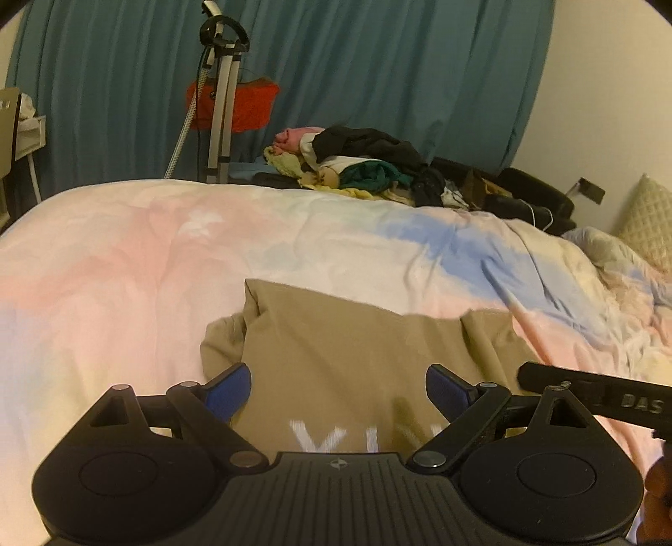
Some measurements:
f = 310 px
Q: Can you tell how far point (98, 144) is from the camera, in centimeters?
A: Roughly 103.5 centimeters from the viewpoint.
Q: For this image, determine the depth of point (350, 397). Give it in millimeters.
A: Around 187 millimeters.
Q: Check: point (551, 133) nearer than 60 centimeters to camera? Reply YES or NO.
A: NO
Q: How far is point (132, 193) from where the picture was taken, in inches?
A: Estimated at 16.0 inches.
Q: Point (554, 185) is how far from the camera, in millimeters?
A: Its depth is about 1434 millimeters.
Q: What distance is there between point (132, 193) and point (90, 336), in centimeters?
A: Somewhere around 30.6 centimeters.
